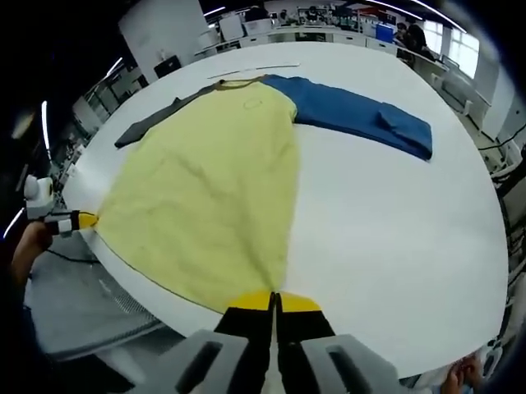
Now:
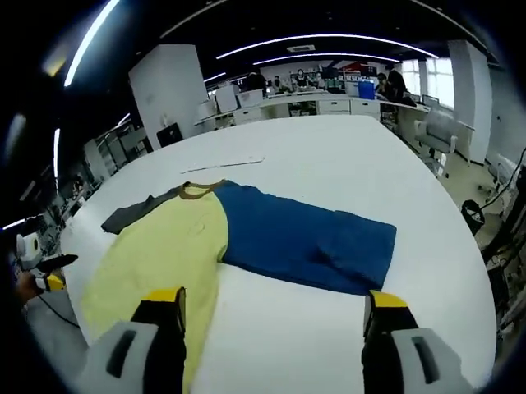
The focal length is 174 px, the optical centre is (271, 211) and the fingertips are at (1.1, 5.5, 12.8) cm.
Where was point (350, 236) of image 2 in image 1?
[401, 118]
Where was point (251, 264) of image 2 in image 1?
[326, 122]
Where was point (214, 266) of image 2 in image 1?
[288, 123]
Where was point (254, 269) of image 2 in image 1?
[330, 127]
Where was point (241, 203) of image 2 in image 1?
[296, 86]
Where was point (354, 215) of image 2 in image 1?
[398, 108]
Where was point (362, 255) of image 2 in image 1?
[413, 131]
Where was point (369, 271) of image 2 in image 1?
[419, 141]
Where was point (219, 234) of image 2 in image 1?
[282, 104]
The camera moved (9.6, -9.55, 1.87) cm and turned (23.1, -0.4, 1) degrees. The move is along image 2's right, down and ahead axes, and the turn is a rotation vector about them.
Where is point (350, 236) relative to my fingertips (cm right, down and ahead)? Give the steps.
Match in image 1: (401, 118)
Lens distortion: too large to triangulate
Depth by eye: about 20.4 cm
Right of the camera: about 10.1 cm
Down from the camera: about 3.2 cm
Offset = (right, down, depth) - fingertips = (10.1, 3.2, 20.4) - (1.1, 5.5, 12.8) = (9.0, -2.3, 7.6) cm
Is that point where the fingertips would close? no
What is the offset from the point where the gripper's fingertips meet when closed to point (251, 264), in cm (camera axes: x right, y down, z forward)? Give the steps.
Match in image 1: (326, 122)
Lens distortion: too large to triangulate
Depth by eye: about 20.3 cm
Right of the camera: about -2.5 cm
Down from the camera: about 6.4 cm
Offset = (right, down, depth) - fingertips = (-2.5, 6.4, 20.3) - (1.1, 5.5, 12.8) = (-3.6, 0.9, 7.5) cm
Is that point where the fingertips would close? no
